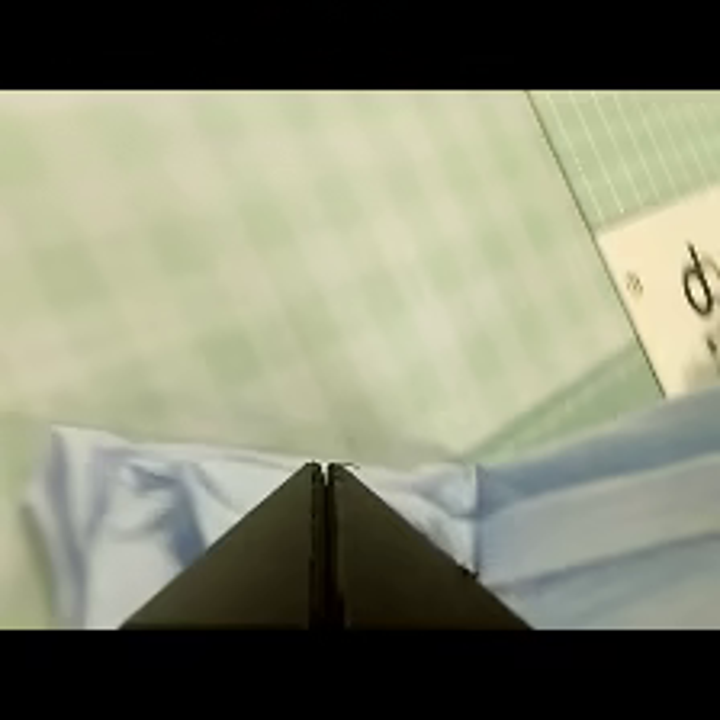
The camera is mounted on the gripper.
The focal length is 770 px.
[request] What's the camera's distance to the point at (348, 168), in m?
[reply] 0.605 metres
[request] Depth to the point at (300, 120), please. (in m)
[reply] 0.584 metres
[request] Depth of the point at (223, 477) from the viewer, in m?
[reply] 0.483 metres
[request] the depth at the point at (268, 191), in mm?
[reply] 551 millimetres
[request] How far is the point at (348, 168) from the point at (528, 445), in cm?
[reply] 27.7 centimetres
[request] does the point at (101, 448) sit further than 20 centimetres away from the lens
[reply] yes
